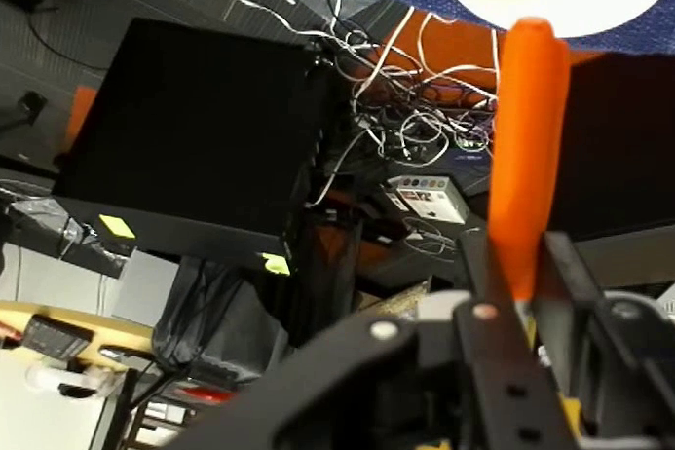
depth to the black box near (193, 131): 1.6m
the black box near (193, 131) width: 0.6m
